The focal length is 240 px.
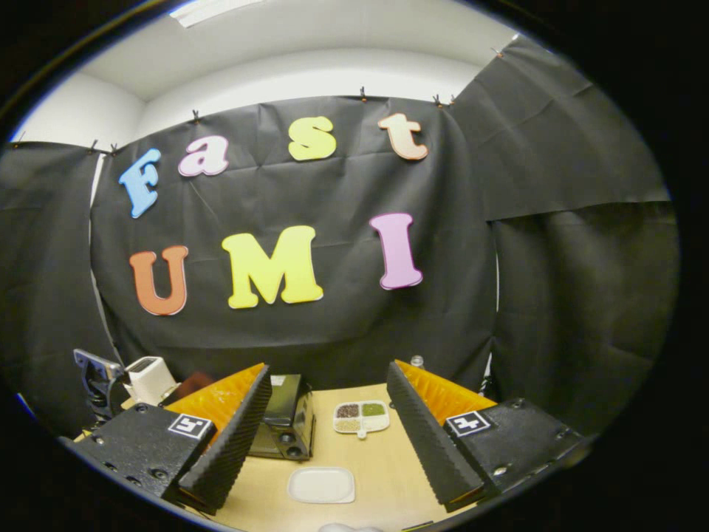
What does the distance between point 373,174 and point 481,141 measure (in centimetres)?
55.8

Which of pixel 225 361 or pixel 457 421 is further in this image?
pixel 225 361

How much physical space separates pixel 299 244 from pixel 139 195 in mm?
816

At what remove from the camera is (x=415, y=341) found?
863 millimetres

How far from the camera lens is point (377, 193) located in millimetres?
871

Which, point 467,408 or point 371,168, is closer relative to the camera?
point 467,408

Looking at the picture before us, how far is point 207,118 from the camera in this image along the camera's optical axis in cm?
76.2

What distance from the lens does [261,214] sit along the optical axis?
31.86 inches

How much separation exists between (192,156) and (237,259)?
598 millimetres

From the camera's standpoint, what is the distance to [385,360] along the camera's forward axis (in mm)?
841

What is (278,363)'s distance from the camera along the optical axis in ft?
2.543

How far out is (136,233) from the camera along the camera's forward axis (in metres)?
0.686

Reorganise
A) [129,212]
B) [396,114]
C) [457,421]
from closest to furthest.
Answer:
1. [457,421]
2. [129,212]
3. [396,114]

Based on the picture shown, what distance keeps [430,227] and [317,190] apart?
0.462m

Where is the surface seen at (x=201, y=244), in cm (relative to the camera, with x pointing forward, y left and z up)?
(75.8, 57.0, 9.8)

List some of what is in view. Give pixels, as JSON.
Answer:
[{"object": "ceiling strip", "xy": [219, 10]}]

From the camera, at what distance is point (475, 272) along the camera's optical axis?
0.887m

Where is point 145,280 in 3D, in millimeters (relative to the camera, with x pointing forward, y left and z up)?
(692, 856, -64)
